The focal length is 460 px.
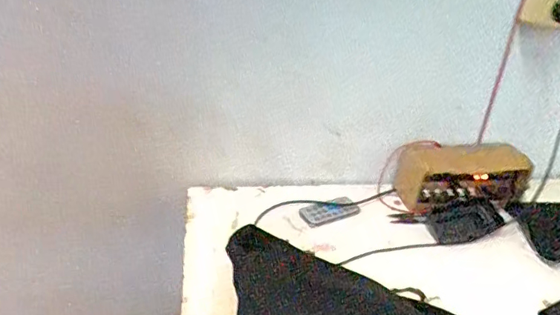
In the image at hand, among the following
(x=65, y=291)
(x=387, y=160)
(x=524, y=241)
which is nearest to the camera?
(x=65, y=291)

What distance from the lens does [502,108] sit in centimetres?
66.3

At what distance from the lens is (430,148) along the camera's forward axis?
0.671m

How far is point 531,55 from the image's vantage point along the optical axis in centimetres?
62.5

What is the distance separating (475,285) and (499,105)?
0.896ft

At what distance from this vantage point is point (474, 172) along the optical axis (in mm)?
659

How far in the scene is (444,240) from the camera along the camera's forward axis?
608 millimetres

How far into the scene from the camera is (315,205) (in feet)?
2.110

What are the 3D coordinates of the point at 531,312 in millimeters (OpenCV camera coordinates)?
(276, 170, 504)

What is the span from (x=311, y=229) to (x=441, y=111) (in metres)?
0.255

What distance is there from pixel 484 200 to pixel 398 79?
0.210 metres

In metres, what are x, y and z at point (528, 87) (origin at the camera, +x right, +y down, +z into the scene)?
(0.350, -0.098, 0.647)

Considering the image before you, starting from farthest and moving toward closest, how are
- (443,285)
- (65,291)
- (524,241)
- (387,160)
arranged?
(387,160) → (524,241) → (443,285) → (65,291)

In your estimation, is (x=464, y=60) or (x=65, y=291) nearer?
(x=65, y=291)

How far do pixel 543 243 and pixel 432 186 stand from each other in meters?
0.153

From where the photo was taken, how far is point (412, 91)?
0.635 meters

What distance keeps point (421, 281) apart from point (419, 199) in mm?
135

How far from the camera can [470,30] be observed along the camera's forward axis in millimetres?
596

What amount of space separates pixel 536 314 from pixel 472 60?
1.071 ft

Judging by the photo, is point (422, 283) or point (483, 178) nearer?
point (422, 283)

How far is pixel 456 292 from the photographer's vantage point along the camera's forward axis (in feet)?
1.718

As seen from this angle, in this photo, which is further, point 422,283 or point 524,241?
point 524,241

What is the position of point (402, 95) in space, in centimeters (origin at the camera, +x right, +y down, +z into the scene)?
(16.9, -8.6, 63.5)
